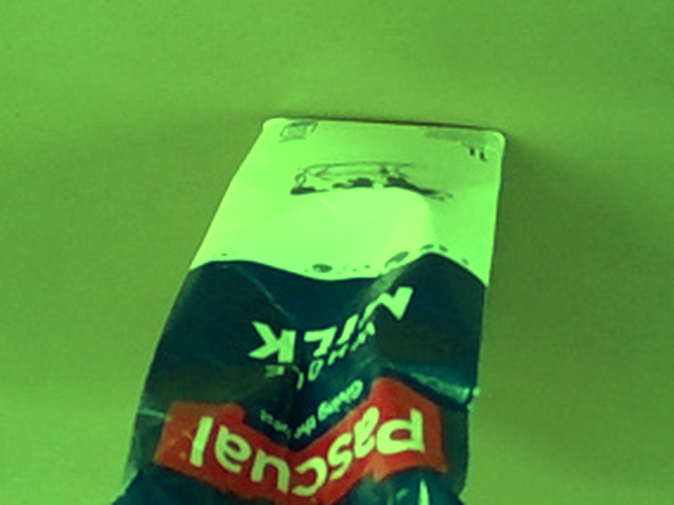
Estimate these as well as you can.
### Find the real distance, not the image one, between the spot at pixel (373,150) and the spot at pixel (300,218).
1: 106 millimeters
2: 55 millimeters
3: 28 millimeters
2

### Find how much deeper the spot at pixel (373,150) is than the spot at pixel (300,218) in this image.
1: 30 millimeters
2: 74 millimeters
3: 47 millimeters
3

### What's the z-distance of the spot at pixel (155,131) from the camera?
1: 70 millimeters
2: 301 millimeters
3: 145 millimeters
2

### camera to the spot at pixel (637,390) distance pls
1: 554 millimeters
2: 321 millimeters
2

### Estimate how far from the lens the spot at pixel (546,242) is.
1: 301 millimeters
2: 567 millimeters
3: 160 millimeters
1

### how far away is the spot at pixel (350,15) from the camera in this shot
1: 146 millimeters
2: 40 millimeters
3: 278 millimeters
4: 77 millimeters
3

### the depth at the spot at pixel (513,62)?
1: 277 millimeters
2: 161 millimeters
1

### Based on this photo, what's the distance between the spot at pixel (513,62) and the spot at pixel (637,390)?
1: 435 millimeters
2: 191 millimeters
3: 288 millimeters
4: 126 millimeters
4

